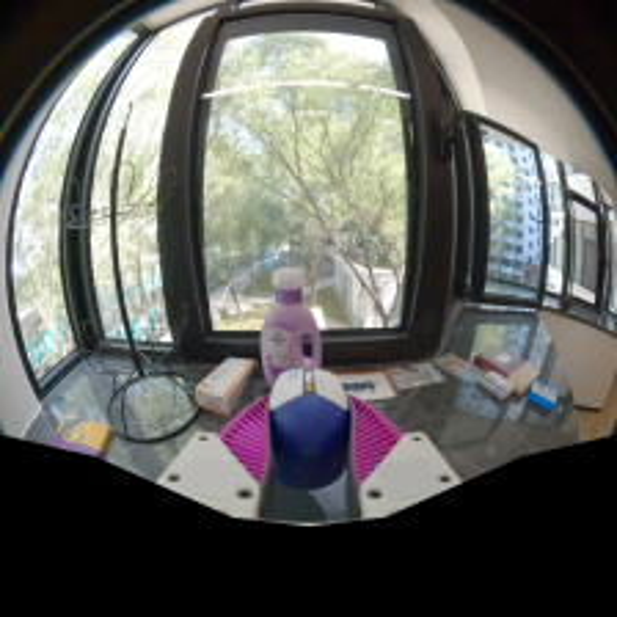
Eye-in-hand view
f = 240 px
Operator: Depth reading at the surface at <238, 472> (metres)?
Robot: 0.072 metres.
Operator: What's the z-distance of the surface at <436, 345> from the camera (metres)?
Robot: 0.635 metres.
Operator: need distance the surface at <238, 472> to the surface at <287, 304>
I need it in metres.
Robot: 0.392 metres.
Operator: how far away is the surface at <370, 362> from the camera in this shot
I need it in metres.
Robot: 0.628 metres.
Operator: The surface at <183, 257> — depth (metres)?
Robot: 0.510 metres.
Operator: Depth estimate for the surface at <362, 331>, please. I need it in metres.
Robot: 0.631 metres.
